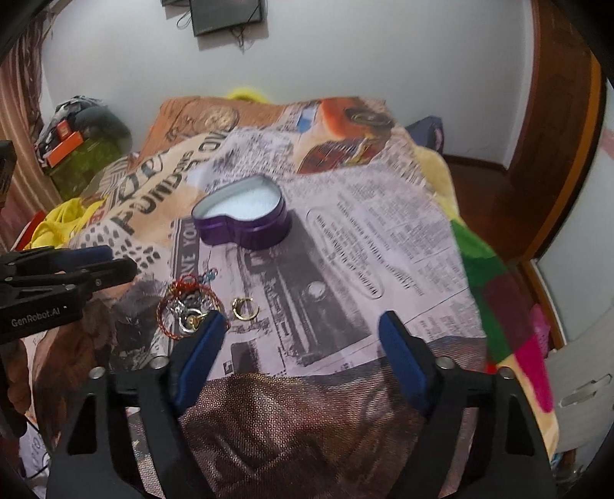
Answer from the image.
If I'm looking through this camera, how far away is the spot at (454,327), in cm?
14.0

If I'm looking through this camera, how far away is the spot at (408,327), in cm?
14.3

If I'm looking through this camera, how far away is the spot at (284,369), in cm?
13.5

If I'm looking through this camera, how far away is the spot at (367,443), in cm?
10.0

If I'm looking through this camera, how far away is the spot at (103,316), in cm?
13.9

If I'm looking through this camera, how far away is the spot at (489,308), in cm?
15.7

